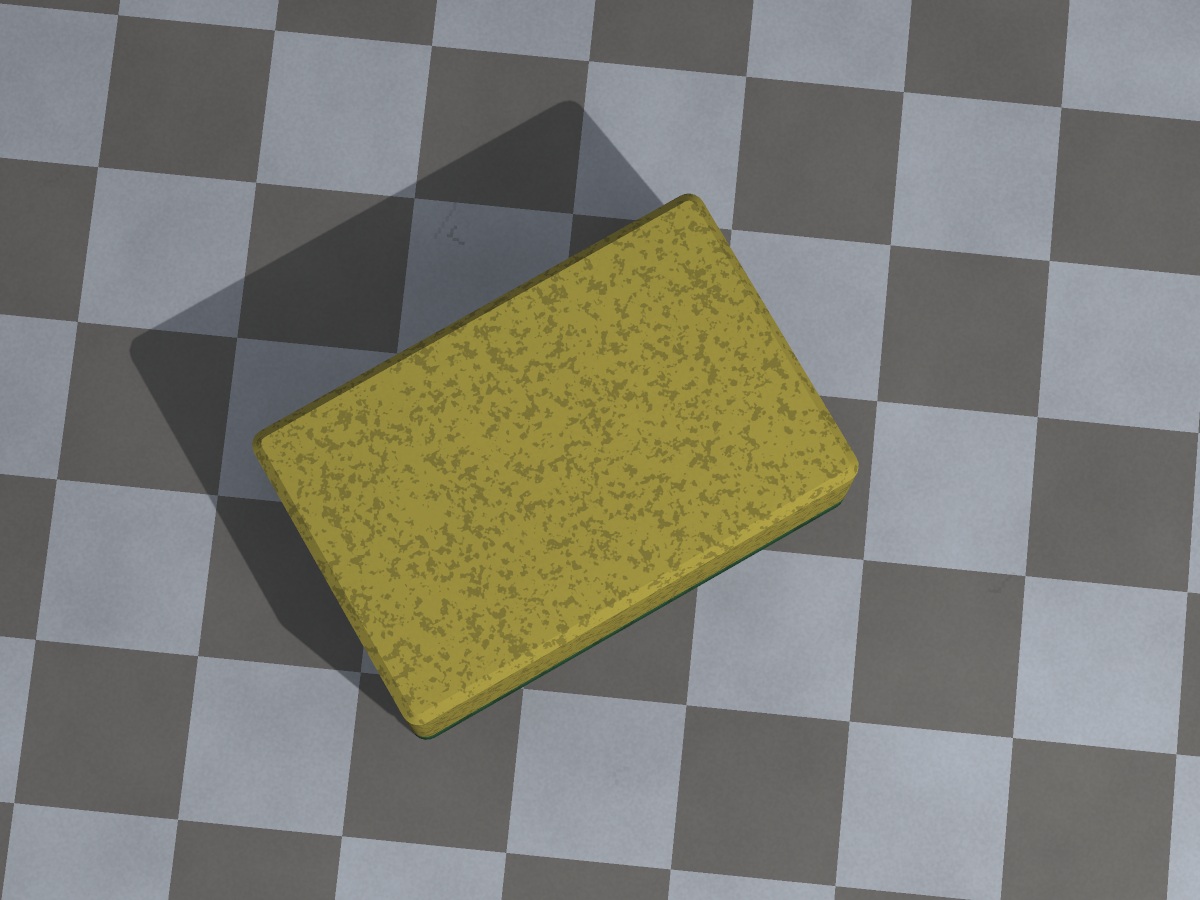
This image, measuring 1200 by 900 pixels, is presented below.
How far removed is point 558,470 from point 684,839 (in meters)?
0.09

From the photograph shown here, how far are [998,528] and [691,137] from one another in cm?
10.7

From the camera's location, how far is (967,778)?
65.2 cm

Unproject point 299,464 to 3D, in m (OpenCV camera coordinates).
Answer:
(-0.060, 0.003, 0.625)

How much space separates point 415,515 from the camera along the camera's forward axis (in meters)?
0.62

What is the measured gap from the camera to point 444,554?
0.62 metres

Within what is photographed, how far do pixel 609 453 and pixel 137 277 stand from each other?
0.382 ft

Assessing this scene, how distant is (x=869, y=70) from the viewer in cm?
67.9

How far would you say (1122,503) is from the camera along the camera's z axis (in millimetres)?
663

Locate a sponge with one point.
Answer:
[557, 465]

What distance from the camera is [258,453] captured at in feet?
2.06

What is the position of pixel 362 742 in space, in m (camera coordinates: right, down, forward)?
(-0.049, 0.061, 0.653)

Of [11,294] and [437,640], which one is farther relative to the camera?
[11,294]

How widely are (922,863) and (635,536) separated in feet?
0.31

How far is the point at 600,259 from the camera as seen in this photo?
2.075 feet

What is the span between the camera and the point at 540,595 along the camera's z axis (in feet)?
2.04
